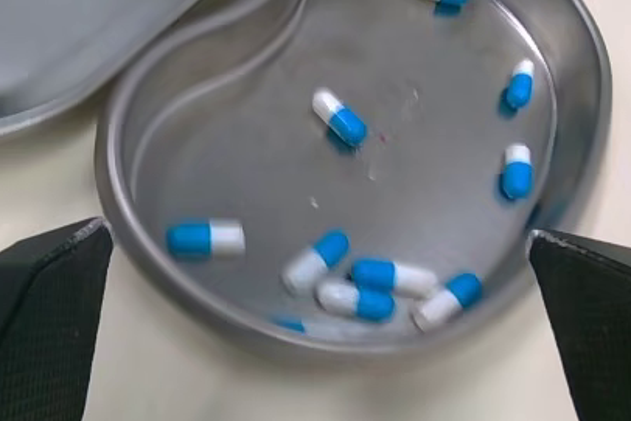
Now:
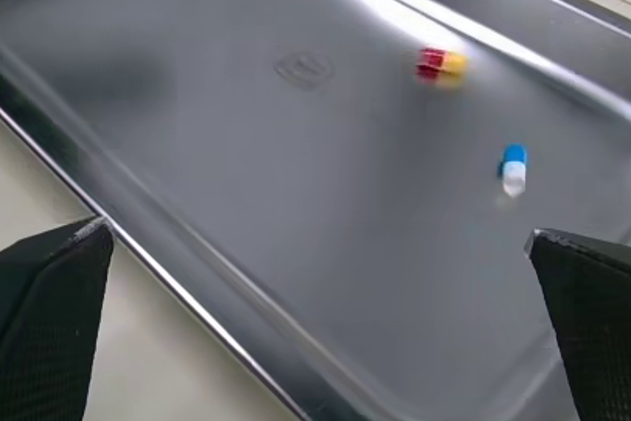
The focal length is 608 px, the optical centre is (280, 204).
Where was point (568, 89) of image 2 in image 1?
out of view
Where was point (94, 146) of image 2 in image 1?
out of view
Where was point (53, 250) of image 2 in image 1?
on the gripper
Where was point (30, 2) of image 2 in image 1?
out of view
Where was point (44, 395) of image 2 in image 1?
on the gripper
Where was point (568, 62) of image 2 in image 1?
out of view
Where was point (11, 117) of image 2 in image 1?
out of view
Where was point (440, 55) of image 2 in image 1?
out of view
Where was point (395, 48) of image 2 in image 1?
out of view
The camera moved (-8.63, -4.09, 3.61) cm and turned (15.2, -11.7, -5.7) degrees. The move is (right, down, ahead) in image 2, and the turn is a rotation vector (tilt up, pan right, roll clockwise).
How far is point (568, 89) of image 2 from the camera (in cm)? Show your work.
In image 1: out of view, so can't triangulate
Estimated depth ≈ 24.1 cm
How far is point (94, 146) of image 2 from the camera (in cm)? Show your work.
In image 1: out of view, so can't triangulate
Estimated depth ≈ 20.2 cm
